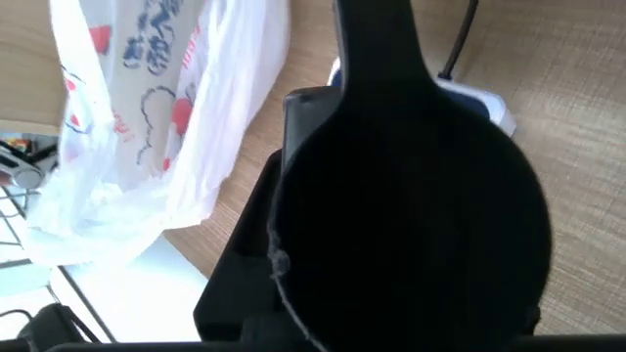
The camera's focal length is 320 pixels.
please estimate depth for pixel 294,18
[inches] Answer in JSON.
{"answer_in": 11.0}
please estimate depth for pixel 497,63
[inches] Answer in JSON.
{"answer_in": 7.7}
please estimate depth for pixel 247,29
[inches] Answer in JSON.
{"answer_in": 8.8}
please estimate depth for pixel 56,232
[inches] Answer in JSON.
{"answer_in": 10.6}
please estimate depth for pixel 580,144
[inches] Answer in JSON.
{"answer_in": 6.8}
please estimate depth for pixel 38,89
[inches] Answer in JSON.
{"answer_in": 21.1}
Would you say pixel 191,67 sits under 20 in away from the camera? Answer in JSON.
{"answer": true}
How much distance lies between pixel 56,232 and pixel 247,29, point to point? [inches] Answer in JSON.
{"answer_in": 9.1}
